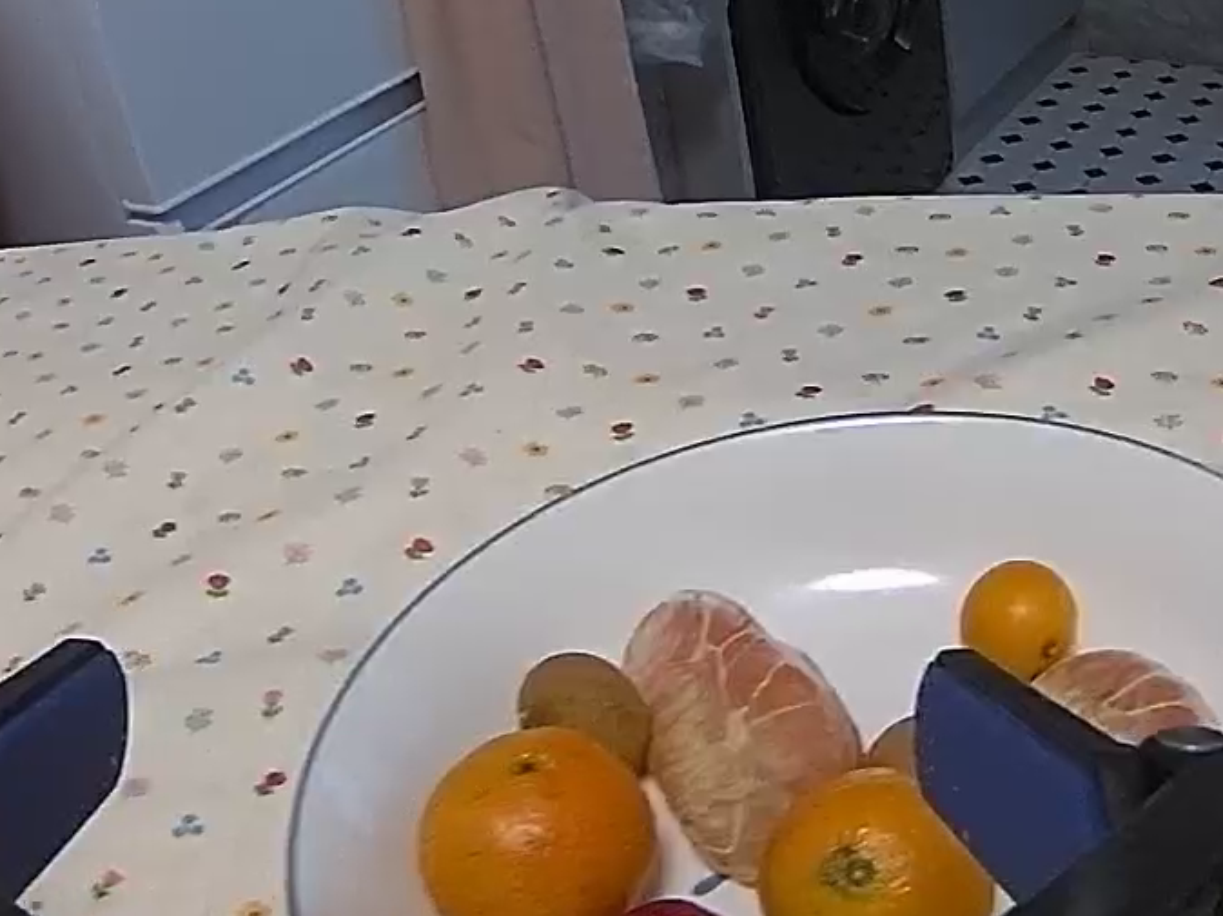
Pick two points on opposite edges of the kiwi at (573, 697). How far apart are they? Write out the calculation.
True size ≈ 2.7 cm
Edges: (525, 677), (652, 730)
Size in pixels = √((652 − 525)² + (730 − 677)²) = 138 px
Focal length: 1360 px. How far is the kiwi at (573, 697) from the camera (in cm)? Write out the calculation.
Depth = focal length × true size ÷ size in pixels = 1360 × 2.7 ÷ 138 = 26.6 cm
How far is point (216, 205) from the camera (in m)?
1.151
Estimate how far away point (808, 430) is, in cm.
30.6
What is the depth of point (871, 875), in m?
0.197
